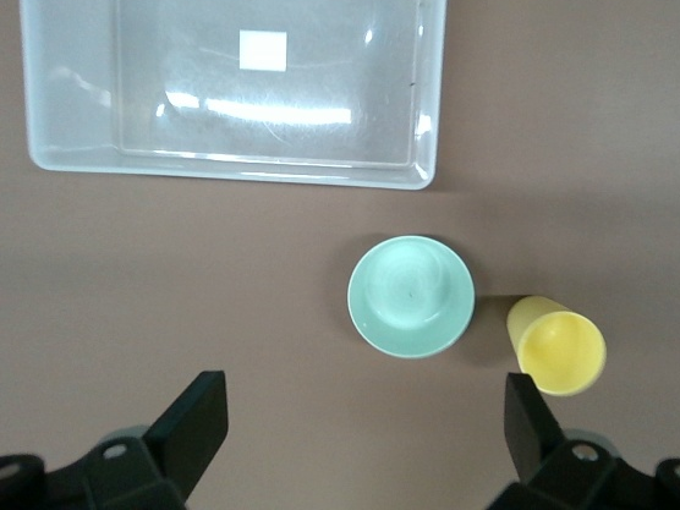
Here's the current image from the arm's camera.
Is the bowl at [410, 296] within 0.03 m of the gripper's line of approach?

No

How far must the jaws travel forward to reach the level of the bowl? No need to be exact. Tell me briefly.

Approx. 0.33 m.

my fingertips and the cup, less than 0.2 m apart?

No

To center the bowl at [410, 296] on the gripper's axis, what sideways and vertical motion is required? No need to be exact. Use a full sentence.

The gripper should go 0.03 m to the right and 0.04 m down.

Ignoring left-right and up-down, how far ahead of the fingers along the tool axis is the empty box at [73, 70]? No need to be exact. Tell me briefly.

It's 0.26 m.

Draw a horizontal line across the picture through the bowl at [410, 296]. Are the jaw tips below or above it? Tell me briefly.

In the picture, the jaw tips are below the bowl at [410, 296].

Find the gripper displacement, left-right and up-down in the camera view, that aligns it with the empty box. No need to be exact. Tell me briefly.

That's 0.27 m to the left and 0.17 m up.

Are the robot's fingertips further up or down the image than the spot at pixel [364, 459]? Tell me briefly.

The robot's fingertips are further up in the image.

